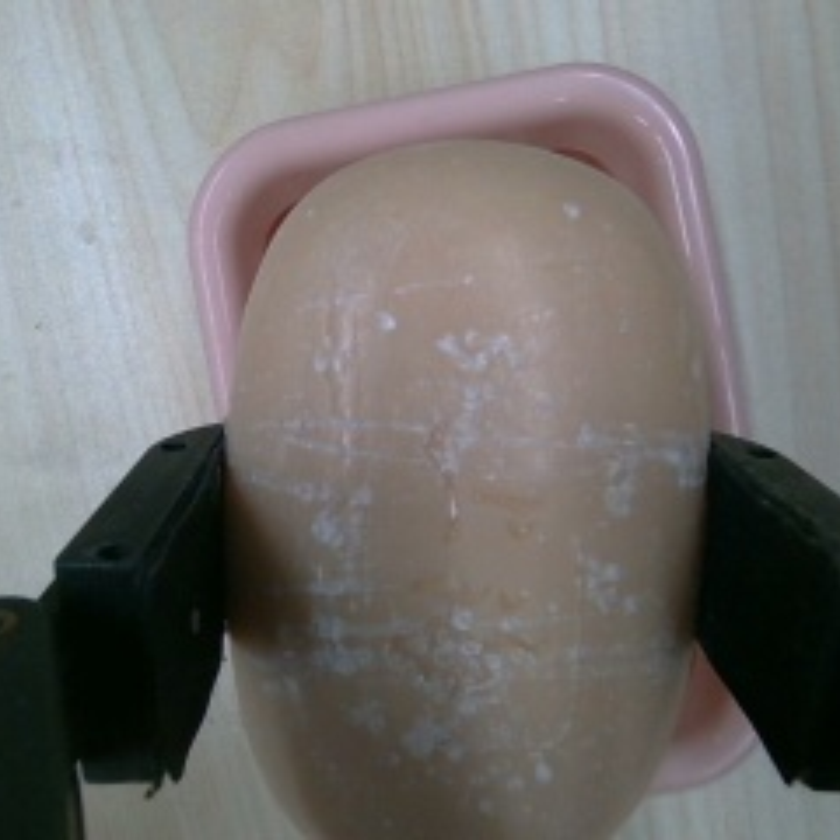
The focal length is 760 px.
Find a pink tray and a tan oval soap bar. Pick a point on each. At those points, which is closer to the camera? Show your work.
Pink tray: at (579, 110), depth ~ 12.1 cm
Tan oval soap bar: at (467, 425), depth ~ 7.3 cm
Depths: 7.3 < 12.1
Answer: tan oval soap bar
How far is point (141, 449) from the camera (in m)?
0.159
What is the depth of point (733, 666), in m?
0.082
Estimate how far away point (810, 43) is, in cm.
14.8
